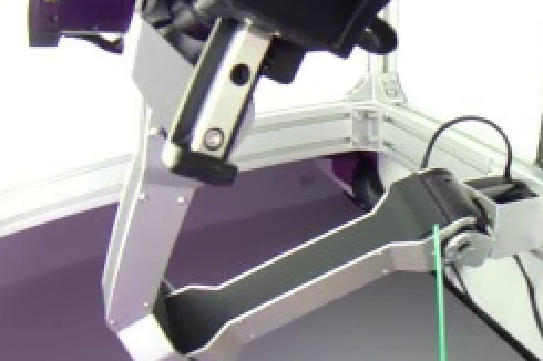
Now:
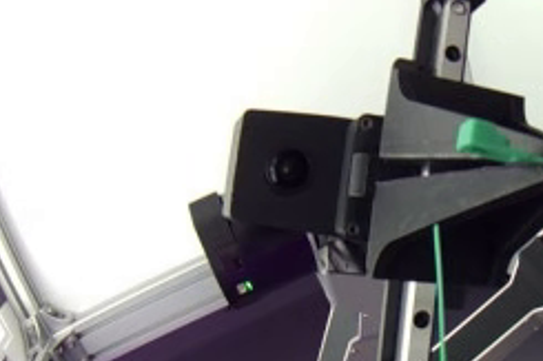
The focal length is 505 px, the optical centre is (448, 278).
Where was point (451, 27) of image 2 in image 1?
out of view
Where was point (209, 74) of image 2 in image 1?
out of view
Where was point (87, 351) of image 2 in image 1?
out of view
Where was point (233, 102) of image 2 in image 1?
out of view
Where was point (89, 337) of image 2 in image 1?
out of view
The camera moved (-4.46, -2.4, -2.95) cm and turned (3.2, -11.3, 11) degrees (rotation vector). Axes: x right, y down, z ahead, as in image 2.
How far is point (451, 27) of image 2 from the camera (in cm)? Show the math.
Match in image 1: out of view, so can't triangulate
Depth by eye ≈ 17.1 cm
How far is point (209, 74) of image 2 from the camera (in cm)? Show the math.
Match in image 1: out of view, so can't triangulate
Depth by eye ≈ 61.0 cm
